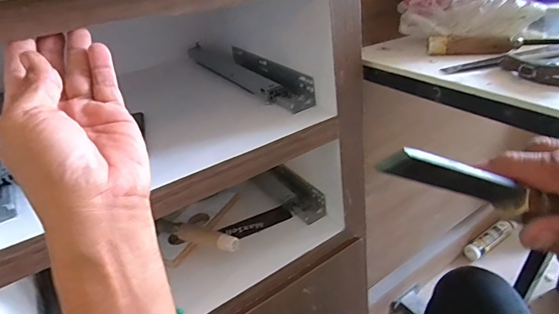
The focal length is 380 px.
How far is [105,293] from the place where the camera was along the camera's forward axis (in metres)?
0.261

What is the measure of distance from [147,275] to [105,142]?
99 mm

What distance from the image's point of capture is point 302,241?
65.4cm

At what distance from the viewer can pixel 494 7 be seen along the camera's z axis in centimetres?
50.6

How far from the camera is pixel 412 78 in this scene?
0.484 m

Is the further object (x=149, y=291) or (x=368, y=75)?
(x=368, y=75)

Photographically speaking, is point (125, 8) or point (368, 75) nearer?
point (125, 8)

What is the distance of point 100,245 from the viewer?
260mm

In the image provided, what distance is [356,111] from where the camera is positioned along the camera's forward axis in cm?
54.8

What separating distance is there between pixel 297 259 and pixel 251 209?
146 millimetres

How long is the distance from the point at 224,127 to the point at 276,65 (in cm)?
14.0

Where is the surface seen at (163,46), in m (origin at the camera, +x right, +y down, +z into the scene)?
(-0.250, -0.245, 0.853)

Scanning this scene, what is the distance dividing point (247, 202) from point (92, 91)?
17.50 inches

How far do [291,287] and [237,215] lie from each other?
6.75 inches

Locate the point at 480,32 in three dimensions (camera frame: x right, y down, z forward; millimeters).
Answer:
(305, -189, 528)

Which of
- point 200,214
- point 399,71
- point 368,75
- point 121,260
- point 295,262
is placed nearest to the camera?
point 121,260

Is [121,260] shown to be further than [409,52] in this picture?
No

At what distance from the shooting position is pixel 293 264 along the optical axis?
616 millimetres

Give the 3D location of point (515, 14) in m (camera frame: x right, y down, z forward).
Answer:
(0.363, -0.220, 0.528)

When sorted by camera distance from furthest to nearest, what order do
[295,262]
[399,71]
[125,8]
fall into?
[295,262] > [399,71] > [125,8]

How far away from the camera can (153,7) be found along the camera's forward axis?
360 millimetres

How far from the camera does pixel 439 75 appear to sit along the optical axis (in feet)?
1.495

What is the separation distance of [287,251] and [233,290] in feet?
0.339
